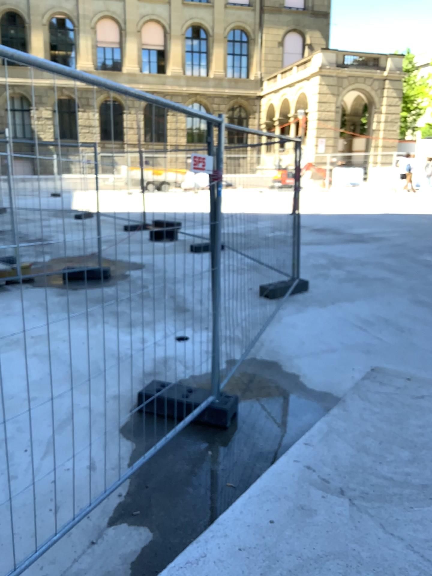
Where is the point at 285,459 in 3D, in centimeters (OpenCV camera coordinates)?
(38, 94, 264)

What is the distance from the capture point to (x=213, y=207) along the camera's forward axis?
117 inches

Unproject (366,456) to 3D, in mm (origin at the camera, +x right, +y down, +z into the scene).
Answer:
(833, 948, 2697)

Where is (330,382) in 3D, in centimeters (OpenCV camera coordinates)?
(90, 76, 384)

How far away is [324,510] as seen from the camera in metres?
2.23

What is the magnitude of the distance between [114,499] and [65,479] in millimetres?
299

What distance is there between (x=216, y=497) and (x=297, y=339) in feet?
7.94

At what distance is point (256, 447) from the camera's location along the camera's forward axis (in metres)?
2.99

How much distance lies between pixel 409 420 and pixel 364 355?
1.23 meters

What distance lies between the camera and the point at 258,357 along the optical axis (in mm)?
4391

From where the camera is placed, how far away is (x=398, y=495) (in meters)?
2.37

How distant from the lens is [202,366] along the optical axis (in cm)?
408

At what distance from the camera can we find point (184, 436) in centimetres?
308

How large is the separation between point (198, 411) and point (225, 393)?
38cm

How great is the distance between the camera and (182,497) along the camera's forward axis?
8.28 feet

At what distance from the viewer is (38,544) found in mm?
2232
